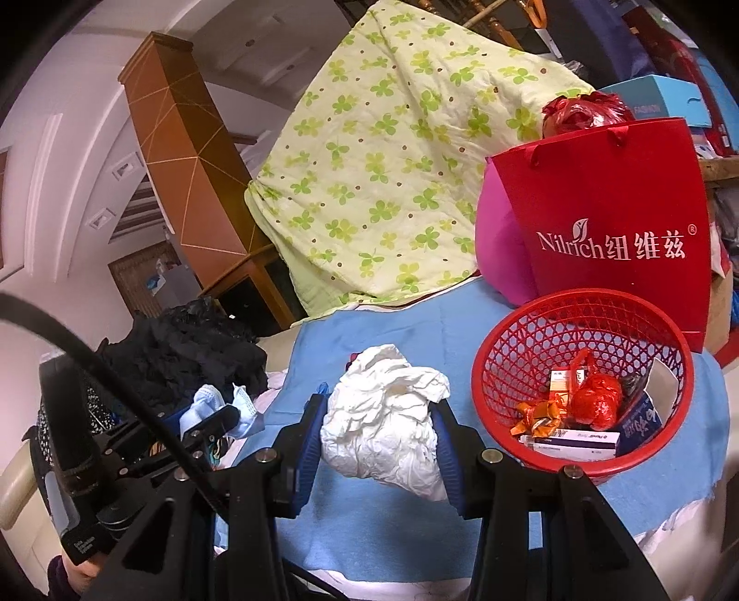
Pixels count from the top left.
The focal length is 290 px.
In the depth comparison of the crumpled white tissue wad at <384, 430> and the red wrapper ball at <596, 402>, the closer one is the crumpled white tissue wad.
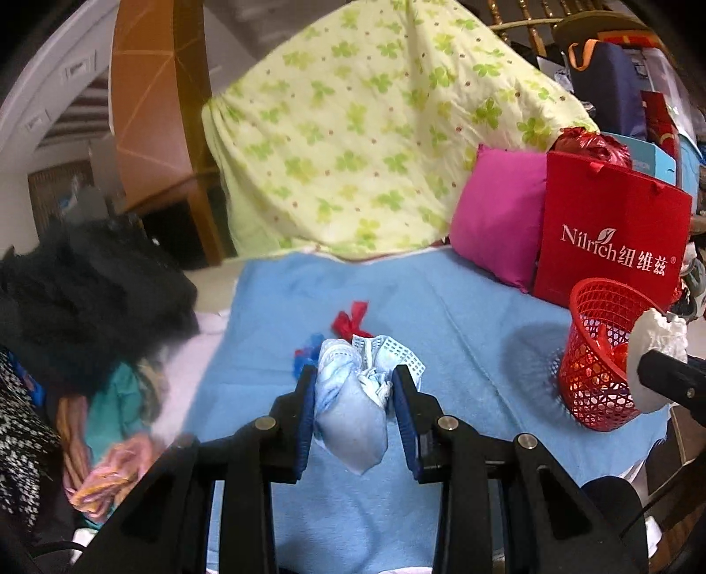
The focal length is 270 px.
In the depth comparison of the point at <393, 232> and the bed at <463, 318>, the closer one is the bed at <463, 318>.
